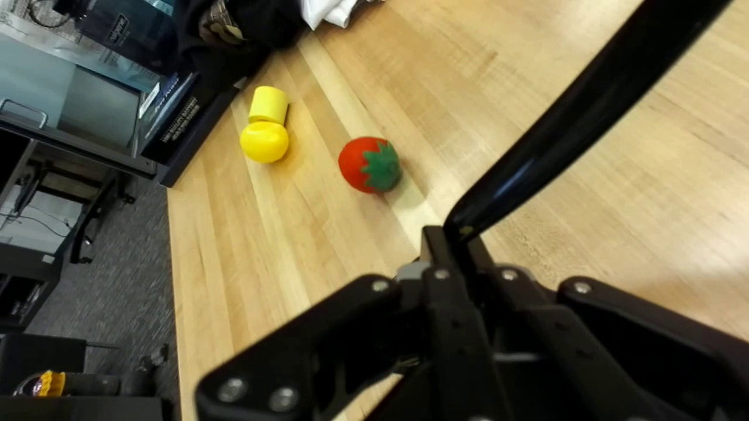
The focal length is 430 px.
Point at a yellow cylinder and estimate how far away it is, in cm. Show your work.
Pixel: (269, 105)
Opposite edges: (251, 104), (288, 107)
Size in the image = sqrt((288 - 251)**2 + (107 - 104)**2) = 37 px
True size ~ 3.9 cm
Distance = focal length * true size / size in the image = 430 * 3.9 / 37 = 45.3 cm
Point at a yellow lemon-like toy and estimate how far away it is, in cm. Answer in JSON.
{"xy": [264, 142], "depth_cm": 42.8}
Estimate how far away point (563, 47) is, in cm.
27.6
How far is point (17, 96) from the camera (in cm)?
283.7
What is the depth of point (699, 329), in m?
0.102
